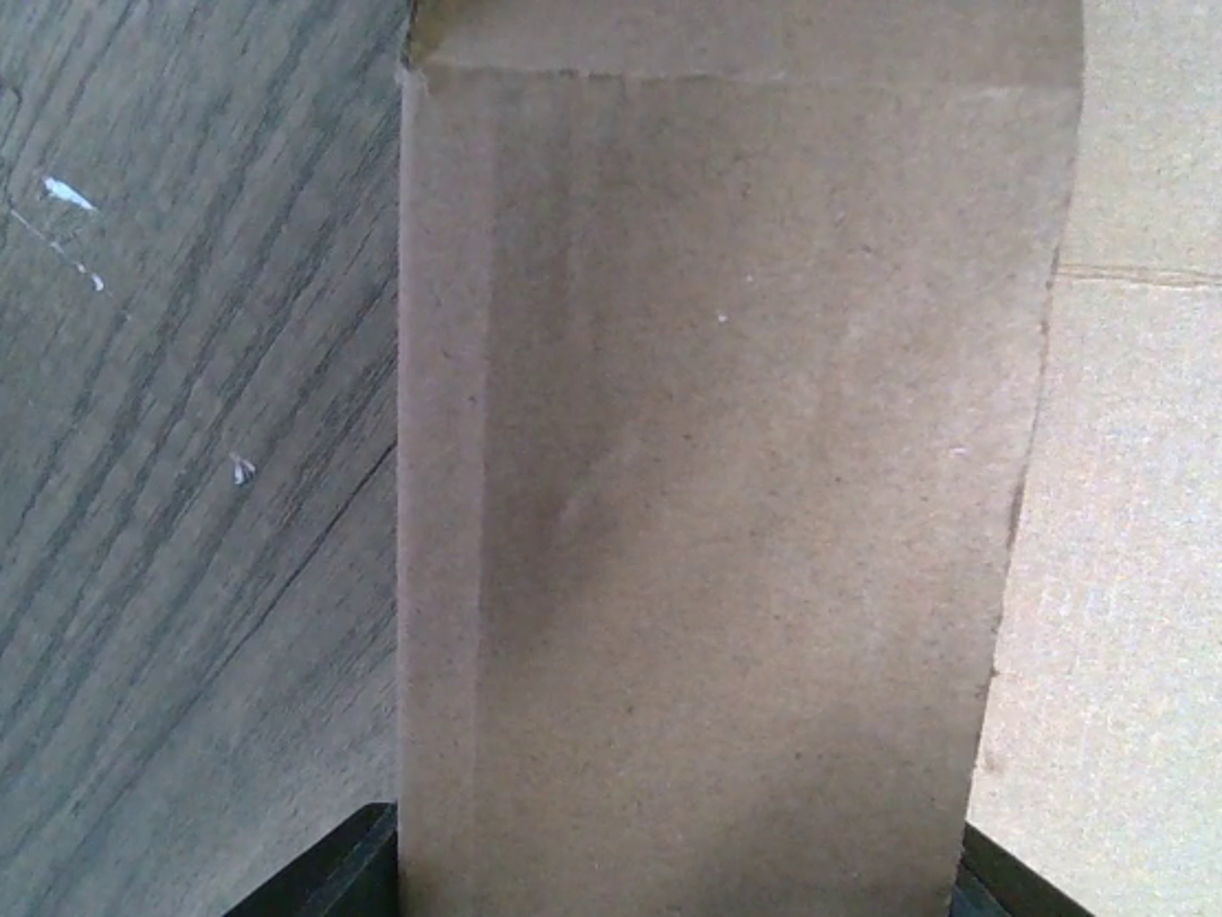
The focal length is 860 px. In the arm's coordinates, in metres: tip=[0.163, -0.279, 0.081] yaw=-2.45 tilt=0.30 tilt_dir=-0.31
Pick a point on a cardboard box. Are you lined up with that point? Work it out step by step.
Cardboard box: at (728, 247)
Going straight down, the gripper lands at: (651, 849)
Gap right in the picture ≈ 0.010 m
Gap up in the picture ≈ 0.061 m
Picture right, in the arm's axes = (cos(yaw), sin(yaw)) = (cos(-2.45), sin(-2.45)) = (-0.770, -0.638)
Picture up, in the arm's axes = (-sin(yaw), cos(yaw)) = (0.638, -0.770)
Move = gap right * picture right + gap up * picture up = 0.010 * (-0.770, -0.638) + 0.061 * (0.638, -0.770) = (0.031, -0.053) m
Target = tip + move = (0.163, -0.279) + (0.031, -0.053) = (0.194, -0.332) m
Distance to move = sqrt(0.031^2 + (-0.053)^2) = 0.061 m
Lined up (within 0.02 m)? 0.061 >= 0.02, so no
